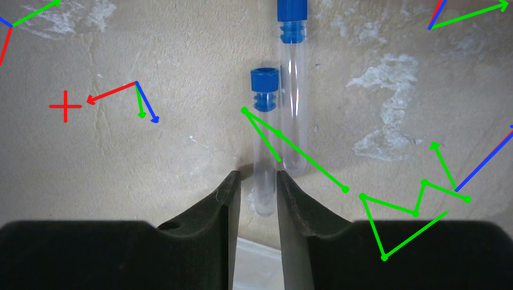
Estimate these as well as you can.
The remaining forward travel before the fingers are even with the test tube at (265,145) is 1.0 cm.
